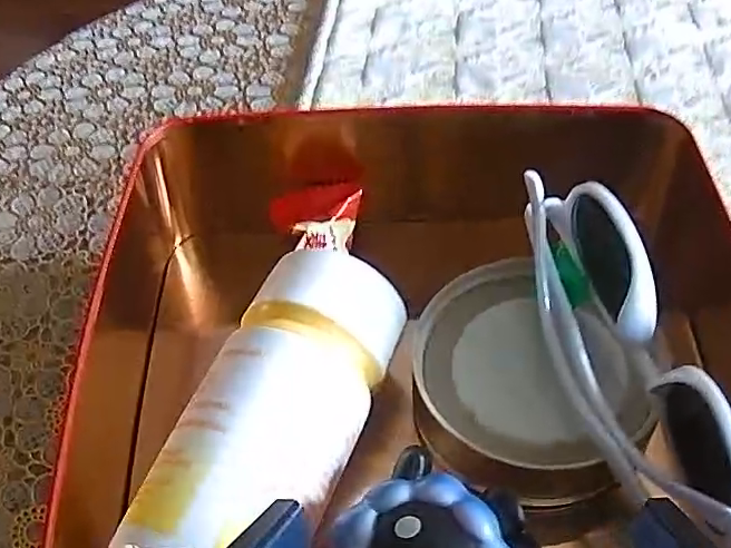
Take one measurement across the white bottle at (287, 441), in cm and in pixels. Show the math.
Physical span ~ 4.3 cm
Edges: (196, 389), (341, 472)
Span in the image = sqrt((341 - 196)**2 + (472 - 389)**2) = 167 px
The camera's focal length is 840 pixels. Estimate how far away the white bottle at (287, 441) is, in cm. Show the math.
Depth = focal length * physical span / span in the image = 840 * 4.3 / 167 = 21.6 cm
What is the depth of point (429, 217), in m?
0.30
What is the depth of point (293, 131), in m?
0.27
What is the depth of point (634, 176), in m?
0.29
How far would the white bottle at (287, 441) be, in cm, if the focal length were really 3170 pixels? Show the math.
Depth = focal length * physical span / span in the image = 3170 * 4.3 / 167 = 81.6 cm
